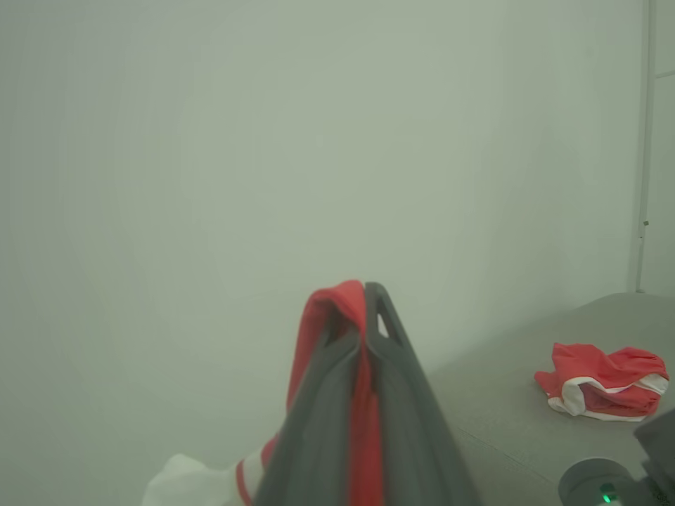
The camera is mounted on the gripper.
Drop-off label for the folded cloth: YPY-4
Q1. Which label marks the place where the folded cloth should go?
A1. The folded cloth should go to the spot labelled YPY-4.

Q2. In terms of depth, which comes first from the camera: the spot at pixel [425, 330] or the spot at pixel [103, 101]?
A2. the spot at pixel [103, 101]

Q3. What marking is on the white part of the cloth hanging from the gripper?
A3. Red stripes

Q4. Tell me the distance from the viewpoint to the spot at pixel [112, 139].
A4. roughly 20.3 inches

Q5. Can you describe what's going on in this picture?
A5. A grey gripper is holding up a red and white piece of fabric in front of a plain pale wall. Another red and white cloth lies bunched up on a grey surface to the right. Part of a dark device with a small green light shows in the lower right corner.

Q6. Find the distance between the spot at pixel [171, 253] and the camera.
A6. roughly 22.4 inches

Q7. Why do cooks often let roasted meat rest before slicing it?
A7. Resting helps the meat hold on to more of its juices when it is cut.

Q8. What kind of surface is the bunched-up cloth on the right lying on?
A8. A plain grey, table-like surface

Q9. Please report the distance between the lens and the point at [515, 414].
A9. roughly 21.1 inches

